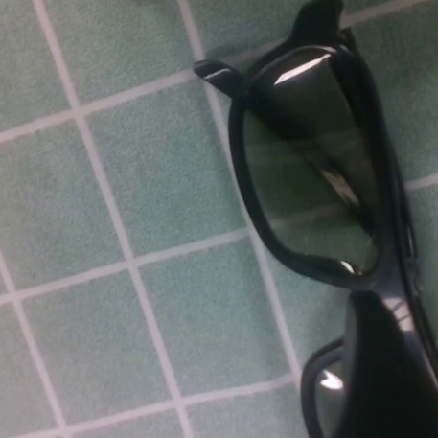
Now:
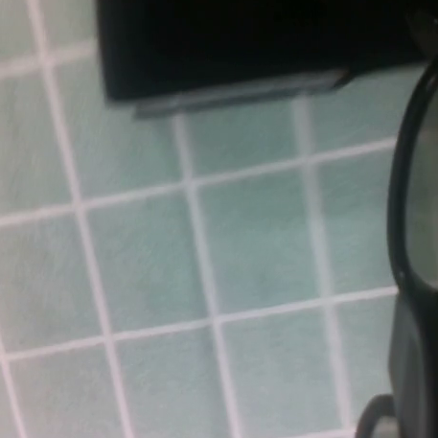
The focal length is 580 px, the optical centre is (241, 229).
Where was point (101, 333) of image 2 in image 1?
[123, 258]
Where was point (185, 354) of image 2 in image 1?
[221, 272]
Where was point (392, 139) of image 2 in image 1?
out of view
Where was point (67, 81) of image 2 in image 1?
out of view
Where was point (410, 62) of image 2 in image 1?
out of view
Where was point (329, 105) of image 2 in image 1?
out of view
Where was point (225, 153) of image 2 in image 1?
[243, 25]
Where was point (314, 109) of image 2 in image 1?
out of view
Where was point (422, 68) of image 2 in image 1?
out of view
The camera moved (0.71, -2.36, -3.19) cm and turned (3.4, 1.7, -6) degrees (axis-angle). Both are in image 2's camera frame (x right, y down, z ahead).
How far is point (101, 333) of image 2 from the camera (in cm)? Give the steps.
Match in image 1: (123, 258)
Lens distortion: small
With the camera's turn undone = (123, 258) rotated by (-3.4, -1.7, 6) degrees = (100, 279)
Shift in y = 279 - 333 = -54 px
Pixels from centre = 279 - 229 = 50 px
Depth = (focal length × move down - pixels from centre × move ahead) / shift = (580 × (-2.36) - 50 × (-3.19)) / (-54) = (-1368.8 - (-159.5)) / (-54) = -1209.3 / (-54) = 22.4 cm
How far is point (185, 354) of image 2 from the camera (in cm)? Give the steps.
Match in image 1: (221, 272)
Lens distortion: small
With the camera's turn undone = (221, 272) rotated by (-3.4, -1.7, 6) degrees = (197, 304)
Shift in y = 304 - 354 = -50 px
Pixels from centre = 304 - 229 = 75 px
Depth = (focal length × move down - pixels from centre × move ahead) / shift = (580 × (-2.36) - 75 × (-3.19)) / (-50) = (-1368.8 - (-239.25)) / (-50) = -1129.55 / (-50) = 22.6 cm
